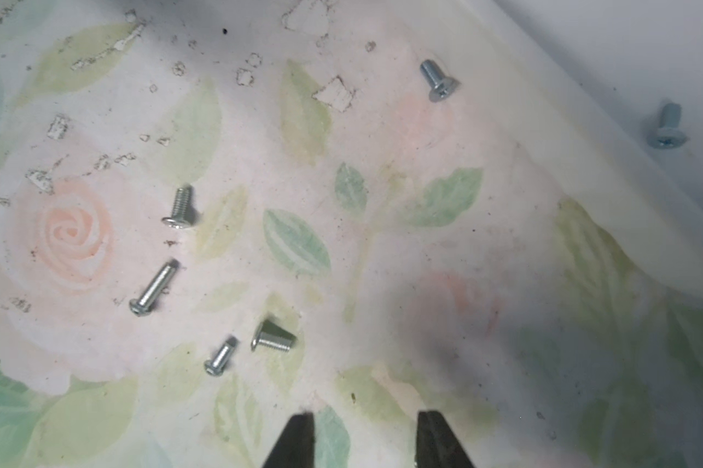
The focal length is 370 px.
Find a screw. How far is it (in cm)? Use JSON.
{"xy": [140, 304], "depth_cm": 16.3}
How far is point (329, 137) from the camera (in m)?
0.166
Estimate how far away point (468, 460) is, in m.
0.074
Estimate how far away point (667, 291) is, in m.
0.150
